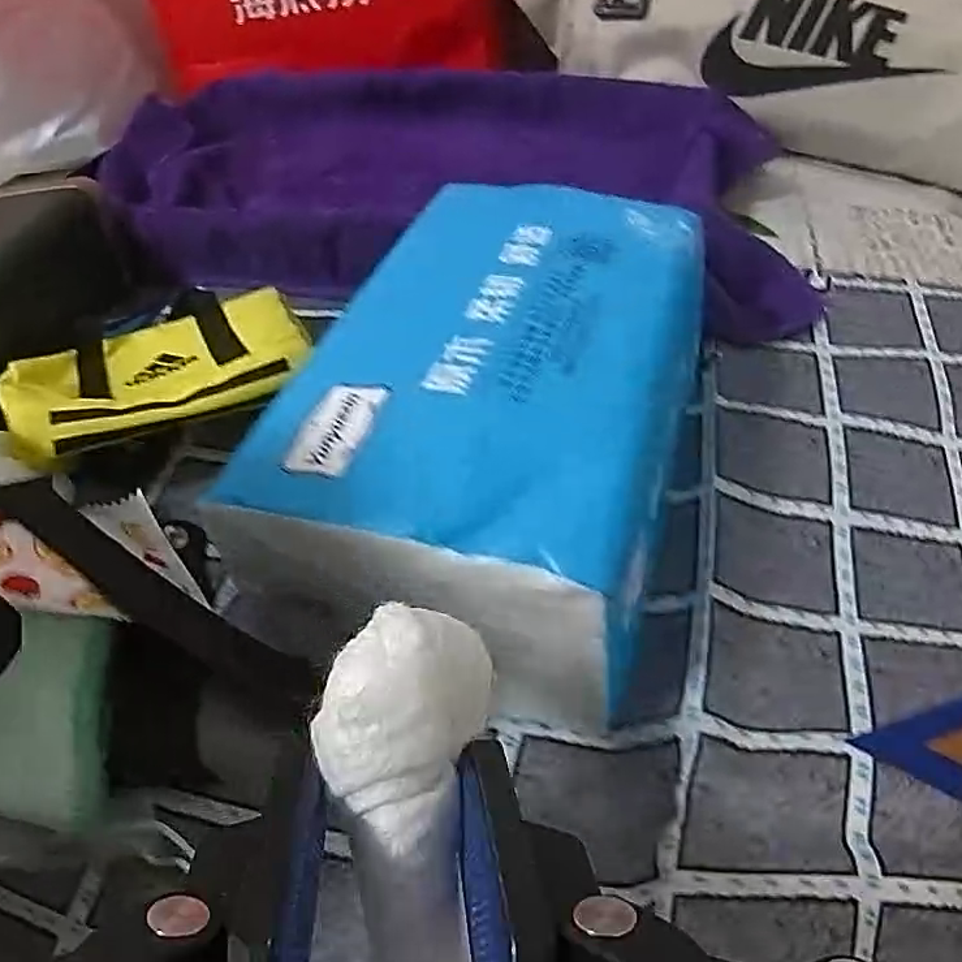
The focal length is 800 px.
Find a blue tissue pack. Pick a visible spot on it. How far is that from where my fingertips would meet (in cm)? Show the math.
Where the fingertips would meet: pixel (396, 780), depth ≈ 12.9 cm
Blue tissue pack: pixel (464, 452), depth ≈ 15.8 cm
Forward = object depth − fingertip depth = 15.8 − 12.9 = 2.9 cm
Right of the fingertips ≈ 1.4 cm
Down from the fingertips ≈ -5.8 cm
Distance = √(forward² + right² + down²) = √(2.9² + 1.4² + (-5.8)²) = 6.6 cm
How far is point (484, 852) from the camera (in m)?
0.094
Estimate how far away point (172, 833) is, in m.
0.173
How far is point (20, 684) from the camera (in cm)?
16.2
